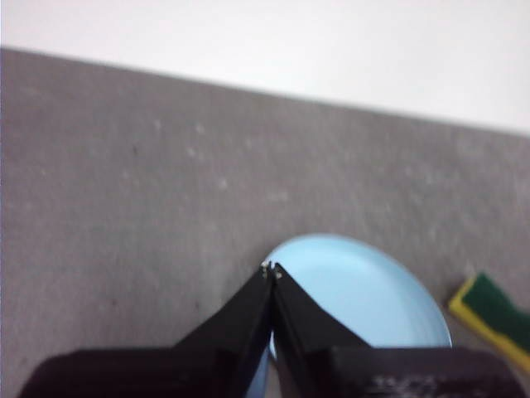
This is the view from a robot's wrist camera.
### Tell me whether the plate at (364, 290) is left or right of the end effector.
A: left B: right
B

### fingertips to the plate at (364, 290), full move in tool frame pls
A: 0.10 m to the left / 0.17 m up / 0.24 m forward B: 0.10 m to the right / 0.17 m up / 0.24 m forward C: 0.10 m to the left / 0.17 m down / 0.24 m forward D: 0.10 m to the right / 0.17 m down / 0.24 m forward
D

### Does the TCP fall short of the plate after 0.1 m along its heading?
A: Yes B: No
A

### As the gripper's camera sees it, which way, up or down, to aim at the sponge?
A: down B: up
A

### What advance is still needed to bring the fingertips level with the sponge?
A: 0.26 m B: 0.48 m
A

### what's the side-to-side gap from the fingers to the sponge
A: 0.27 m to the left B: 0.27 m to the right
B

